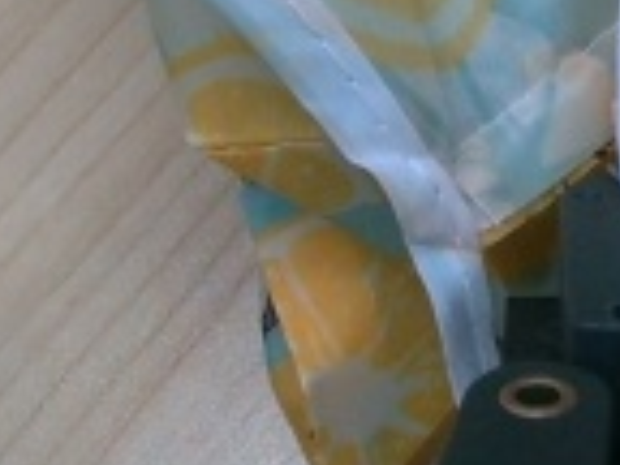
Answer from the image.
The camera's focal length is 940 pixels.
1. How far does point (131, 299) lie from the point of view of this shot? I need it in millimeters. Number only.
140
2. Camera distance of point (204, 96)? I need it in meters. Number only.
0.104
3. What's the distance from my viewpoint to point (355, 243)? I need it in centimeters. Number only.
10.8
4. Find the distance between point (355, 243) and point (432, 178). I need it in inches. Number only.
0.5
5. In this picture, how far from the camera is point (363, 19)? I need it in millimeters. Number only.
102
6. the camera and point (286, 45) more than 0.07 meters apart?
Yes.
